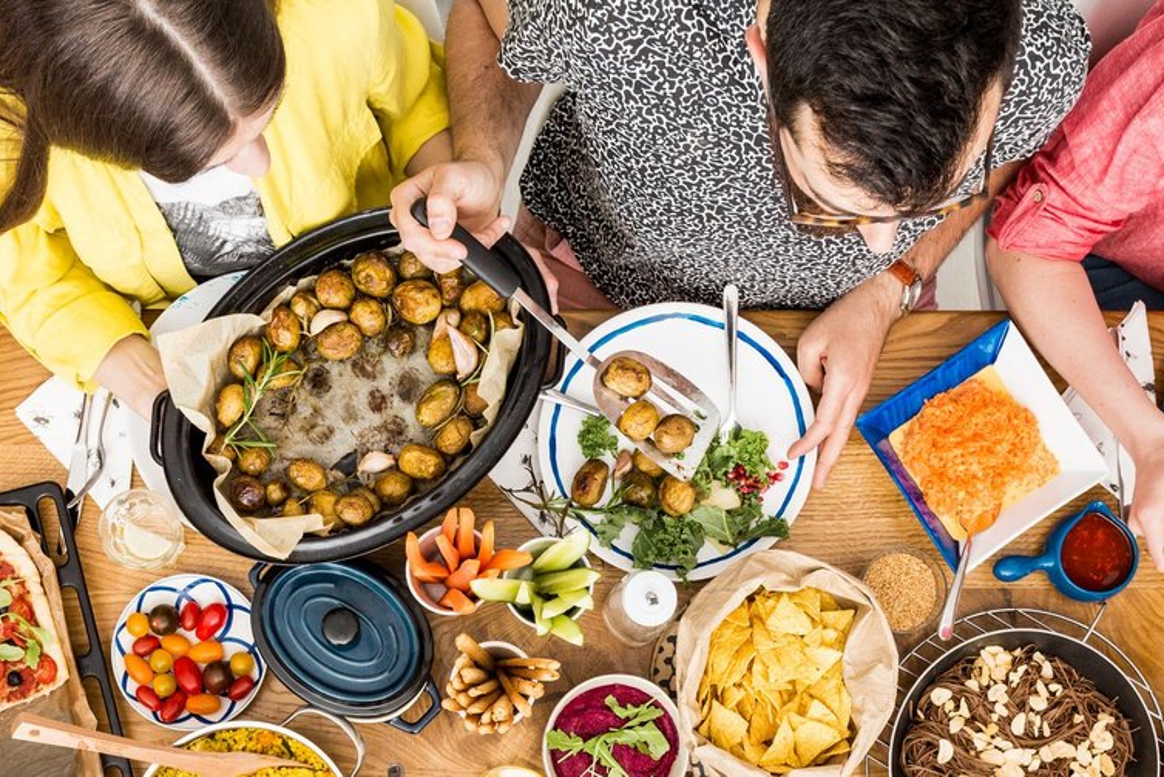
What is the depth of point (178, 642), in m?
1.573
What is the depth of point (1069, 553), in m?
1.547
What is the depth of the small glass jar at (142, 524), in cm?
154.9
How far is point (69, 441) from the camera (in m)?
1.611
